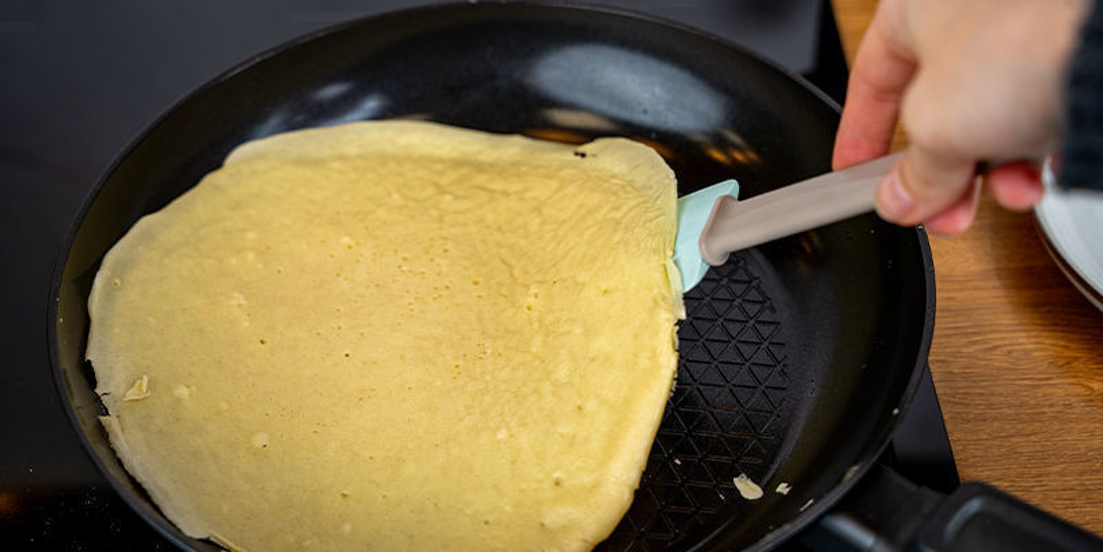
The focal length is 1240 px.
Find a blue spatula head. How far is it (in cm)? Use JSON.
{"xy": [694, 228], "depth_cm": 52.7}
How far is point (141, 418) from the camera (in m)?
0.504
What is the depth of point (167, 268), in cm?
55.2
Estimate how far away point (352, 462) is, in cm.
49.4
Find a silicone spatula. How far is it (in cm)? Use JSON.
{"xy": [768, 214], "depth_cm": 47.9}
